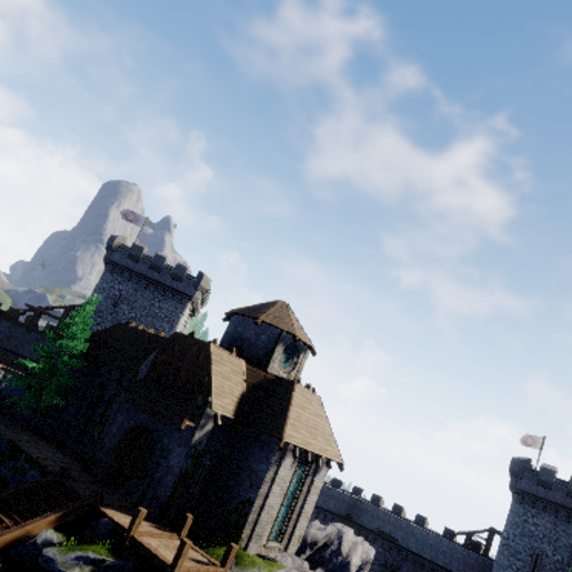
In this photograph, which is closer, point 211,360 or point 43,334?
point 211,360

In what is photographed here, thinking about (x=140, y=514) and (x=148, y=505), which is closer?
(x=140, y=514)

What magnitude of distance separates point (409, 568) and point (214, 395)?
38881 millimetres

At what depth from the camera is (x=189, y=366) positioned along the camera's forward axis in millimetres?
26582

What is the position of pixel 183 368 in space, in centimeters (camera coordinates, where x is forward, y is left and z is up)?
(2663, 552, -462)

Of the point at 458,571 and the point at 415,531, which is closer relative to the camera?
the point at 458,571

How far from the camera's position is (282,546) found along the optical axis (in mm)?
26237

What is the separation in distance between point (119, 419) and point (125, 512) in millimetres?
6102

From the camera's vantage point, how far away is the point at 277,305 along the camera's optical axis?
105 feet

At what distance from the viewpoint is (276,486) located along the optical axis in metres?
24.8

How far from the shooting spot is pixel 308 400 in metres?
28.4

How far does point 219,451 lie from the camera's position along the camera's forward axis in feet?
85.0

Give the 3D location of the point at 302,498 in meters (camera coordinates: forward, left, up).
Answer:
(27.33, -0.94, -12.32)

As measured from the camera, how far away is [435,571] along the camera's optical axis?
4920 cm

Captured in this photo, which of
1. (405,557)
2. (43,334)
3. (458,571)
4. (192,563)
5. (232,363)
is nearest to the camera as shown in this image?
(192,563)

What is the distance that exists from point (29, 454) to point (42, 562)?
8.85 m

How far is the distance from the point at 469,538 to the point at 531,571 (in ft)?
29.5

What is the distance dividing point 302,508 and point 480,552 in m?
35.5

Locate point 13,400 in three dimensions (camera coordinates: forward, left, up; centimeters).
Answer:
(3269, 1802, -778)

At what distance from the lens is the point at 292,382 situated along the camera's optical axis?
28.0 metres

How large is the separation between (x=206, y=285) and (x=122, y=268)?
30.3ft

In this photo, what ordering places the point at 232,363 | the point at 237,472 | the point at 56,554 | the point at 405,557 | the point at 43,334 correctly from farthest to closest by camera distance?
the point at 43,334 → the point at 405,557 → the point at 232,363 → the point at 237,472 → the point at 56,554

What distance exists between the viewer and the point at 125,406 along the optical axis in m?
27.7
